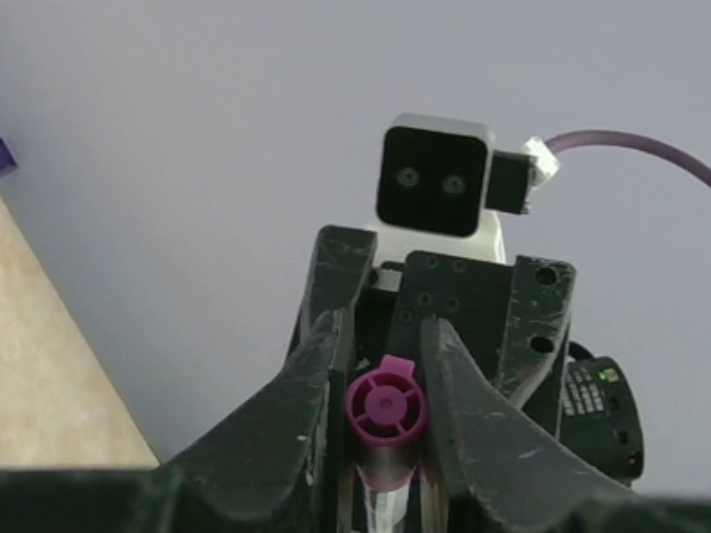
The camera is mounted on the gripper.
how far is the white marker at 386,407 from the surface at 240,24 in real life
Give it in cm. No need to be exact. Reply in plain English.

Looks like 61 cm.

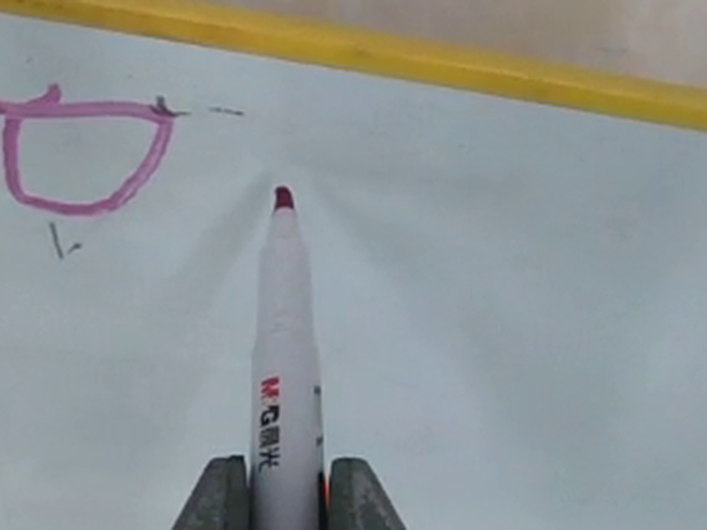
how far is the surface at 486,491 from the white marker at 282,352 in real life
Give it in cm. No need to be exact. Reply in plain English.

Looks like 12 cm.

